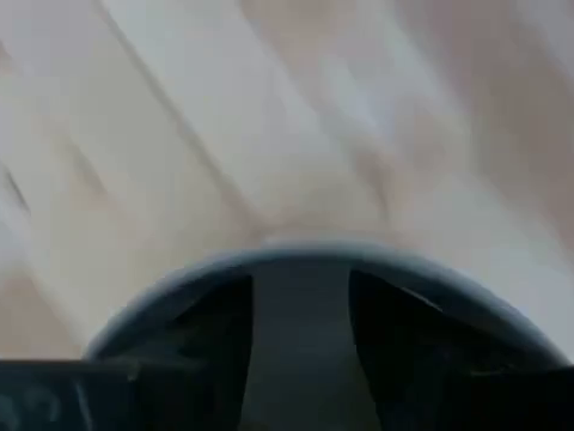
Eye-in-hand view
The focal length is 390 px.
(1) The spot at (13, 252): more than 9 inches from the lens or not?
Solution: no
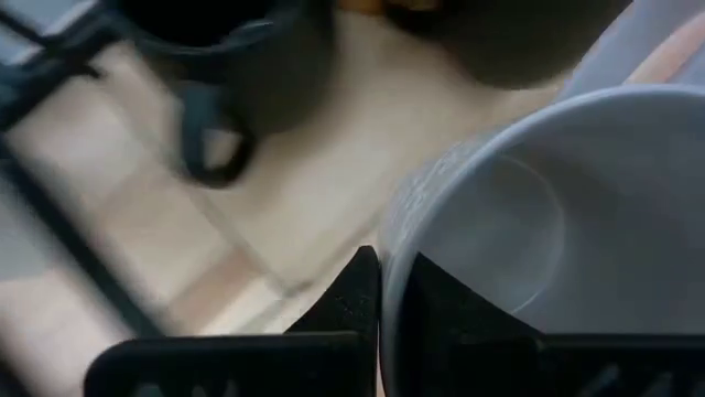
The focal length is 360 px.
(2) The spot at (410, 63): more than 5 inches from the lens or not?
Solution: yes
